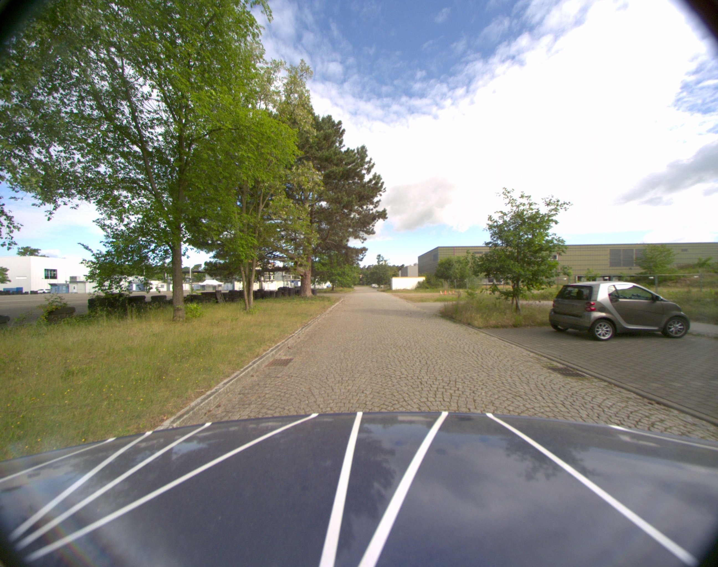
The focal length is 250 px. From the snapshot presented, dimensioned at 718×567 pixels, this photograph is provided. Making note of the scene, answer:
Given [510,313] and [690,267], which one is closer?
[510,313]

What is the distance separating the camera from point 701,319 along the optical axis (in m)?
8.52

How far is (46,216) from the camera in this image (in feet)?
24.1

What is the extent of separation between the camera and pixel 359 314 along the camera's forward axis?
1403 cm

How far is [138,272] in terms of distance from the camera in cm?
861

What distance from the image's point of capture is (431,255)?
6818 cm

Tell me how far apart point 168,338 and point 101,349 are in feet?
3.96

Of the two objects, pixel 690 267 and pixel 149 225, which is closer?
pixel 149 225

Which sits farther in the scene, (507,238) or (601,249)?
(601,249)

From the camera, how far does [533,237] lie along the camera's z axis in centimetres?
1042

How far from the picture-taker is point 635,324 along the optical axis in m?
6.57

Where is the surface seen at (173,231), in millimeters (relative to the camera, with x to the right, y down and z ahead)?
(-5796, -1702, 7834)

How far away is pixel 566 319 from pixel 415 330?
4437 millimetres

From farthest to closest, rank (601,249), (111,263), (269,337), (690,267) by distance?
(601,249)
(690,267)
(111,263)
(269,337)

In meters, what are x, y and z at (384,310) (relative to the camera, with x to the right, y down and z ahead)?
(1.53, 1.51, 15.88)

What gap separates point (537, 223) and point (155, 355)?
1332 centimetres

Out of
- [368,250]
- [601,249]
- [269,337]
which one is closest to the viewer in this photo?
[269,337]

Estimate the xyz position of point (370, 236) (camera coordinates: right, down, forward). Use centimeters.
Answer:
(97, -483, 2450)

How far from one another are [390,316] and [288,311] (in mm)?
5015

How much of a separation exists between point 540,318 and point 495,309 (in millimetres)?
3493

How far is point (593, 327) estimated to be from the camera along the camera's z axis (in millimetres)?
6580

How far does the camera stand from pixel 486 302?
44.1ft

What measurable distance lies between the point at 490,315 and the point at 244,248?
9.98m
